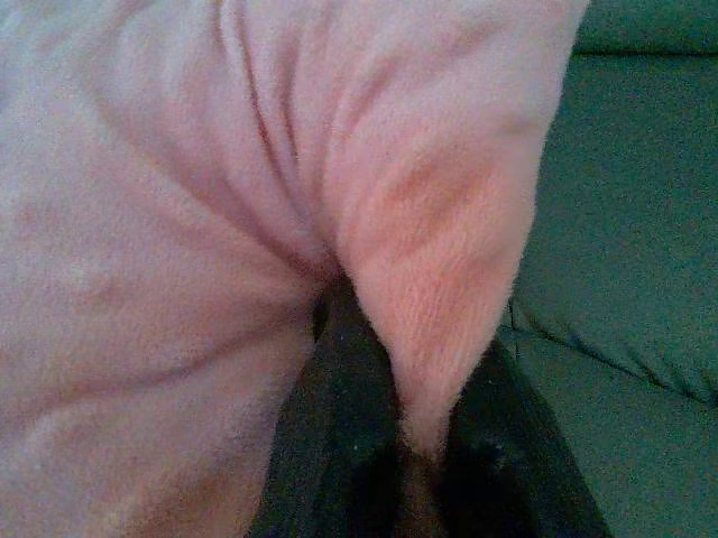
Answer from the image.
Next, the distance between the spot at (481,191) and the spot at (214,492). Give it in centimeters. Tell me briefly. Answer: About 6.6 cm apart.
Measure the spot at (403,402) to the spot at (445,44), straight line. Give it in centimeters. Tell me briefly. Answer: Approximately 5.5 cm.
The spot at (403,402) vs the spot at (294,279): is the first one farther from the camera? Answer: No.
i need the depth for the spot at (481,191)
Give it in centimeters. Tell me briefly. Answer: Somewhere near 6.4 cm.
